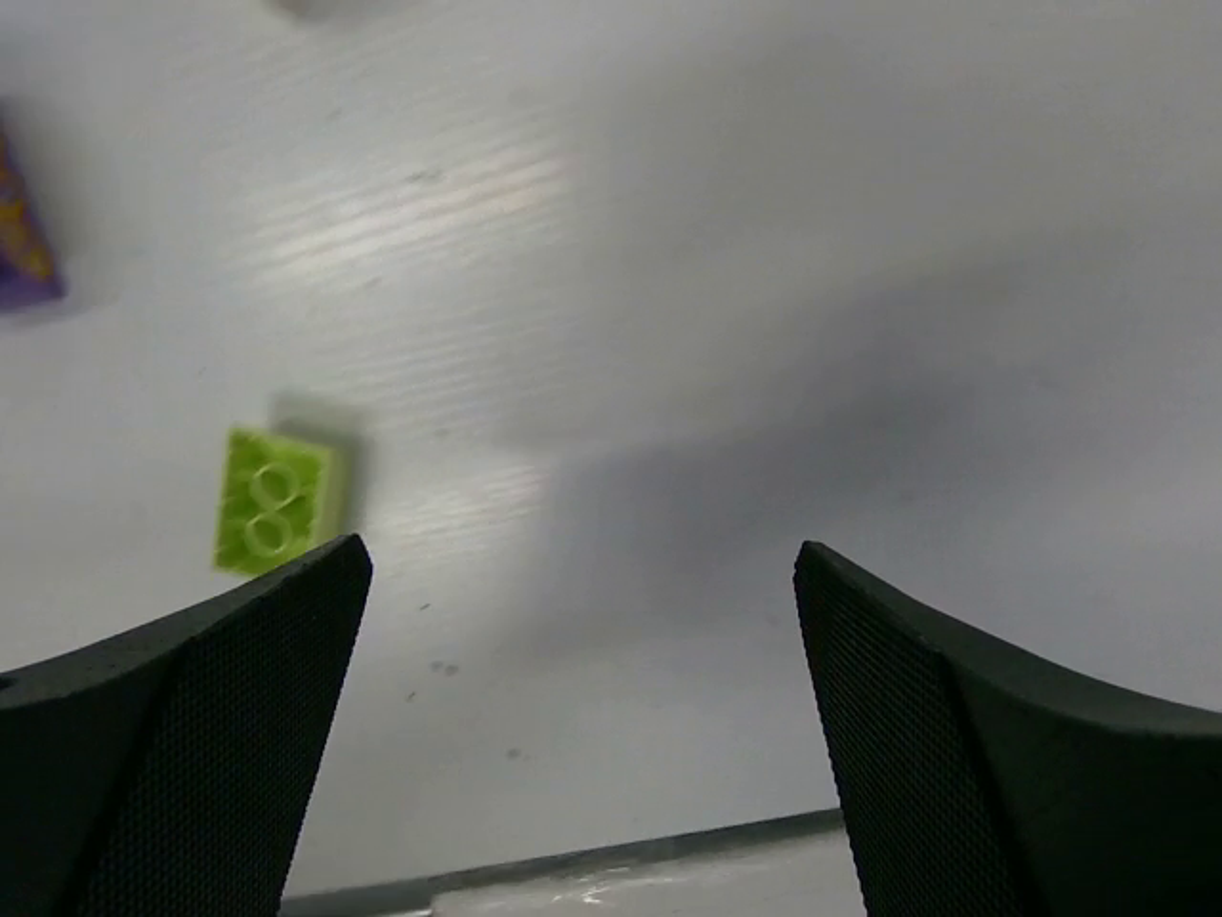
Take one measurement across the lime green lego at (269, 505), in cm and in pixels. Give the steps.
Actual size ≈ 3.5 cm
Edge pixels: (222, 499), (339, 514)
Size in pixels = √((339 - 222)² + (514 - 499)²) = 118 px
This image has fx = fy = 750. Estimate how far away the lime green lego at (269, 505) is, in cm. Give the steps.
Distance from the camera = focal length × actual size / size in pixels = 750 × 3.5 / 118 = 22.2 cm
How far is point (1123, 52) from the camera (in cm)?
20.4
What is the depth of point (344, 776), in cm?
27.6
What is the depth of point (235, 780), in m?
0.099
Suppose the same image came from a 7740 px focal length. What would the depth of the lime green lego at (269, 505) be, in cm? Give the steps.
Distance from the camera = focal length × actual size / size in pixels = 7740 × 3.5 / 118 = 229.6 cm
